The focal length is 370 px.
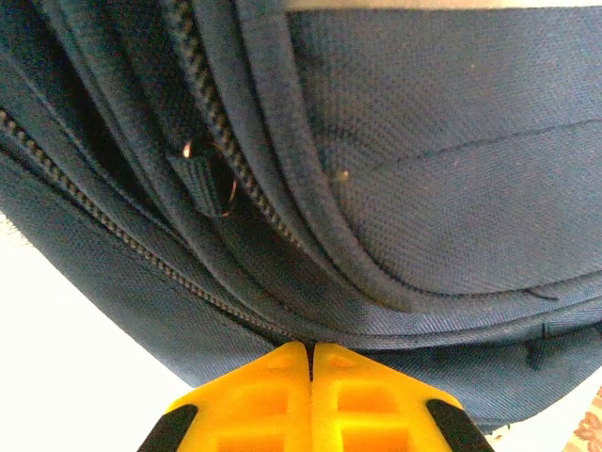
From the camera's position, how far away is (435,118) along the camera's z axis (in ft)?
0.218

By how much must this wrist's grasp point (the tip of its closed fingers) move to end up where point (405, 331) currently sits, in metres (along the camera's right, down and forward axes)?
(0.026, -0.006, 0.005)

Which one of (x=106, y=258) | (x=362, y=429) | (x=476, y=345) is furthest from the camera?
(x=476, y=345)

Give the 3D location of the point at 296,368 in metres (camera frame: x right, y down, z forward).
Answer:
(-0.002, 0.030, 0.076)

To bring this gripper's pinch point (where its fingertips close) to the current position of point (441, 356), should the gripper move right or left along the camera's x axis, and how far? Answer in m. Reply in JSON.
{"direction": "right", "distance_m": 0.040}

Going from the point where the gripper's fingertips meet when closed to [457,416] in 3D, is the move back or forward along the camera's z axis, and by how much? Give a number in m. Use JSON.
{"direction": "back", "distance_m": 0.034}

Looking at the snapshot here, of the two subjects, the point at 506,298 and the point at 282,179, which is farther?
the point at 506,298

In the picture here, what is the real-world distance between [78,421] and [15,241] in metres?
0.073

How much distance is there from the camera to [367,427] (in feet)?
0.194

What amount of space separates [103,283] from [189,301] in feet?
0.070

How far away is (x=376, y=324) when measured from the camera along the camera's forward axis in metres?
0.095

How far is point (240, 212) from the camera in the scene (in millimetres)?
75

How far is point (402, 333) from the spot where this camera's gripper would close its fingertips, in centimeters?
2.6

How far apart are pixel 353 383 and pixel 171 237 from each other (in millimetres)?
49

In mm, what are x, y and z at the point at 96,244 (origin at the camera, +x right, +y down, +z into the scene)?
(-48, 4, 84)

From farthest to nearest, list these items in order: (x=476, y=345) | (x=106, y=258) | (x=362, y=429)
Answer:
(x=476, y=345) → (x=106, y=258) → (x=362, y=429)

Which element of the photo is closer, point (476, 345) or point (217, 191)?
point (217, 191)

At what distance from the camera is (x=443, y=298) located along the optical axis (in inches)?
3.48

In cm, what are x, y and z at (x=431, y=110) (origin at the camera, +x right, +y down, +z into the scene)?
(2.3, -2.1, 6.6)

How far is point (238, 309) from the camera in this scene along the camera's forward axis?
90 mm

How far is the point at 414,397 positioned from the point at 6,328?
12.4 cm

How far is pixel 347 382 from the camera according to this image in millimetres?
72

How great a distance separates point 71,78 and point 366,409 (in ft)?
0.263

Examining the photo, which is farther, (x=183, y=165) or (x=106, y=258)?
(x=106, y=258)

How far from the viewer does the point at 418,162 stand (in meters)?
0.070

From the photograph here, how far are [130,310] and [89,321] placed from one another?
0.151 feet

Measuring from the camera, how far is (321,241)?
0.071 m
